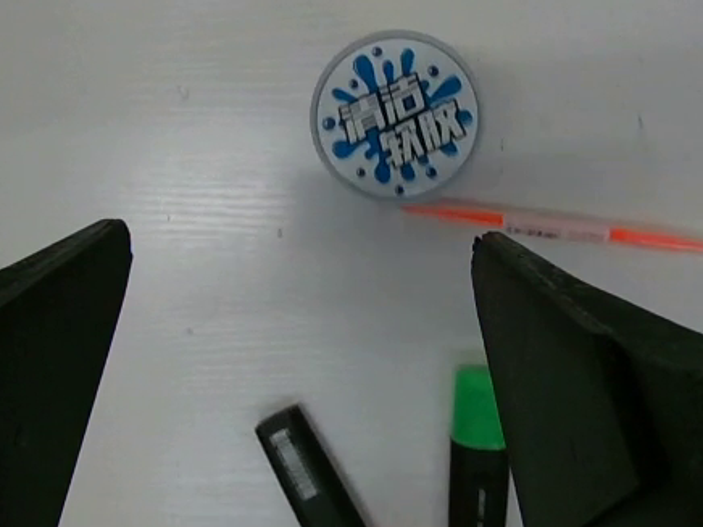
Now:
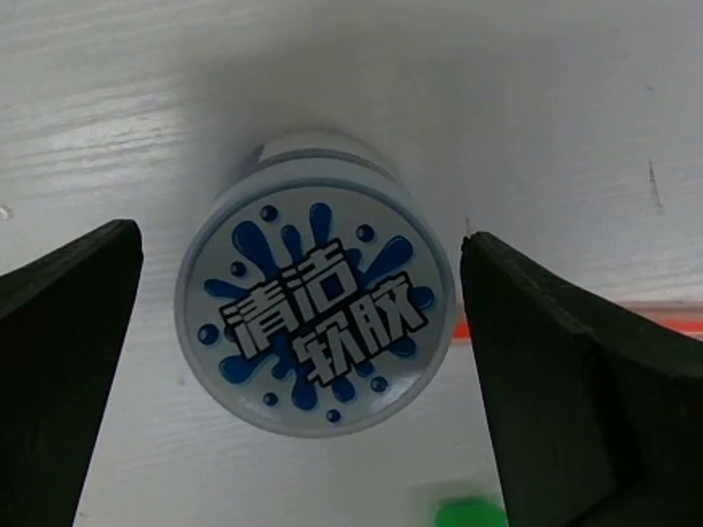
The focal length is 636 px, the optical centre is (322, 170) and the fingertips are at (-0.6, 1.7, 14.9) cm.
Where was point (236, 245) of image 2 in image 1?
[354, 69]
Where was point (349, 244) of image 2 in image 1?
[422, 76]
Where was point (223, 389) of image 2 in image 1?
[332, 160]
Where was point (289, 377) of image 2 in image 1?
[374, 159]
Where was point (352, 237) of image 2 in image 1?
[425, 72]
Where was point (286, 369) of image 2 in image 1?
[373, 153]
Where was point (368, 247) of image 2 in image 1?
[434, 80]
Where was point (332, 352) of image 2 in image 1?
[404, 146]
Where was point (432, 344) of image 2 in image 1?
[468, 150]
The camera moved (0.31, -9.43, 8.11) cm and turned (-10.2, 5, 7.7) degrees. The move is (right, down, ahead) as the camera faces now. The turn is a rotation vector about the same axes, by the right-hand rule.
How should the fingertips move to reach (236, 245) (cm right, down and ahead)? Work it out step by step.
In image 1: (354, 69)
Lens distortion: small
With the camera's turn undone = (354, 69) rotated by (10.2, -5, -7.7) degrees = (276, -51)
Shift in y = -51 - 245 = -296 px
Pixels from centre = -51 - 170 = -221 px
Depth = (focal length × move down - pixels from centre × move ahead) / shift = (636 × (-9.43) - (-221) × 8.11) / (-296) = (-5997.48 - (-1792.31)) / (-296) = -4205.17 / (-296) = 14.2 cm
Right of the camera = (x - centre x) × depth / focal length = (236 - 322) × 14.2 / 636 = -1.9 cm
Down from the camera = (y - centre y) × depth / focal length = (245 - 170) × 14.2 / 636 = 1.7 cm
From the fingertips = (right, down, depth) - fingertips = (-1.9, 1.7, 14.2) - (-0.6, 1.7, 14.9) = (-1.3, 0.0, -0.7) cm
Between the fingers? yes
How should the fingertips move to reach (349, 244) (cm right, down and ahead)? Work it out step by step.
In image 1: (422, 76)
Lens distortion: small
With the camera's turn undone = (422, 76) rotated by (10.2, -5, -7.7) degrees = (347, -52)
Shift in y = -52 - 244 = -296 px
Pixels from centre = -52 - 170 = -222 px
Depth = (focal length × move down - pixels from centre × move ahead) / shift = (636 × (-9.43) - (-222) × 8.11) / (-296) = (-5997.48 - (-1800.42)) / (-296) = -4197.06 / (-296) = 14.2 cm
Right of the camera = (x - centre x) × depth / focal length = (349 - 322) × 14.2 / 636 = 0.6 cm
Down from the camera = (y - centre y) × depth / focal length = (244 - 170) × 14.2 / 636 = 1.7 cm
From the fingertips = (right, down, depth) - fingertips = (0.6, 1.7, 14.2) - (-0.6, 1.7, 14.9) = (1.2, 0.0, -0.7) cm
Between the fingers? yes
